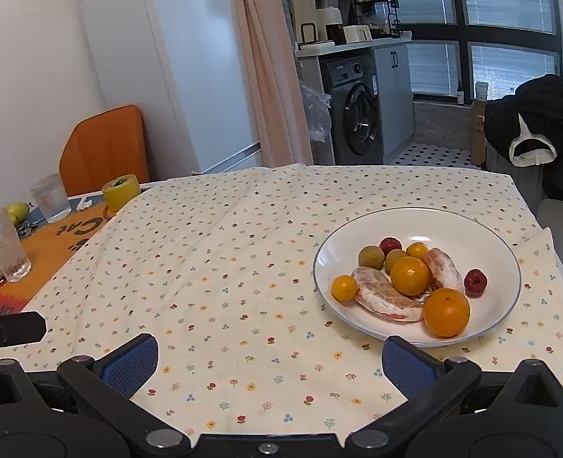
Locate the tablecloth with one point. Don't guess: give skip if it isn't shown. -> x=212, y=272
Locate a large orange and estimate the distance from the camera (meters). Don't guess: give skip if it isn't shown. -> x=446, y=312, 0.259 metres
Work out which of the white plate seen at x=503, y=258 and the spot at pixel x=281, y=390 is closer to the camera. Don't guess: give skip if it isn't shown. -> The spot at pixel x=281, y=390
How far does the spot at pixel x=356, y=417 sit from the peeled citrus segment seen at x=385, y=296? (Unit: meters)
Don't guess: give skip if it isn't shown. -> ~0.115 metres
